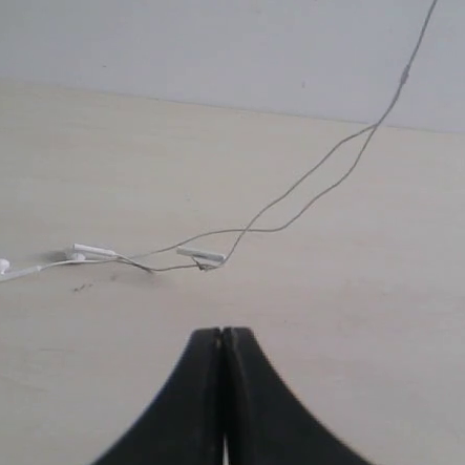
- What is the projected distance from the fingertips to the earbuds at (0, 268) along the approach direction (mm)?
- Roughly 247 mm.
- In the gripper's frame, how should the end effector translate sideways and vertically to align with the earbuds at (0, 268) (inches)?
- The gripper should go 6.3 in left and 3.5 in down.
